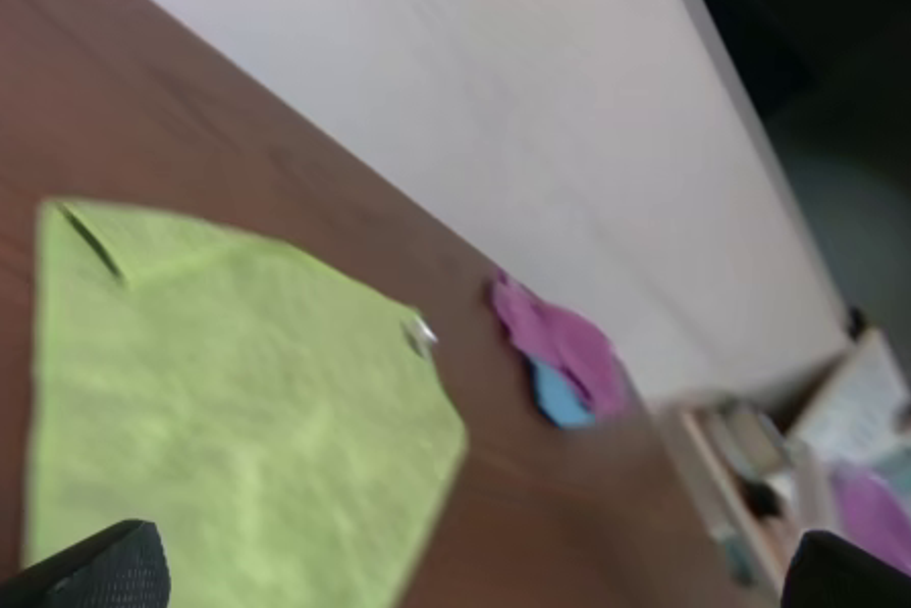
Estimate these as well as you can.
What forward advance puts the fingertips level with the cloth at (249, 423), in centimeters? Round it.
Answer: 21
From the wrist camera, does the cloth at (249, 423) show up left or right of the gripper?
Answer: left
